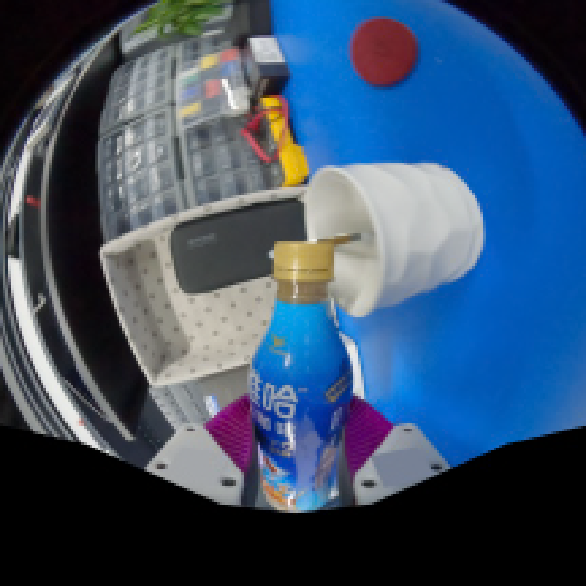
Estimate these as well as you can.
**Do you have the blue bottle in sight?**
yep

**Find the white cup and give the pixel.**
408,223

